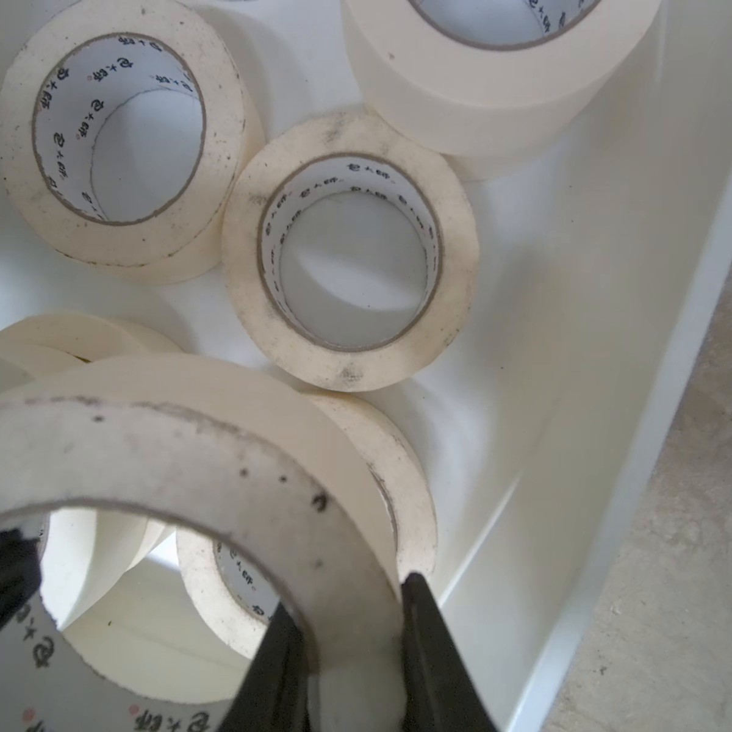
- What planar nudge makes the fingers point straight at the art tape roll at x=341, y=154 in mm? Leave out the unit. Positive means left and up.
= +7, +85
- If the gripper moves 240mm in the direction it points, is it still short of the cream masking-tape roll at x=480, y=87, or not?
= No.
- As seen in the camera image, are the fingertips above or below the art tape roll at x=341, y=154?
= Below.
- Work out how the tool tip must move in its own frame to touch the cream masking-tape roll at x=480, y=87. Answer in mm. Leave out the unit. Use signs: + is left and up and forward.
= -42, +104, +103
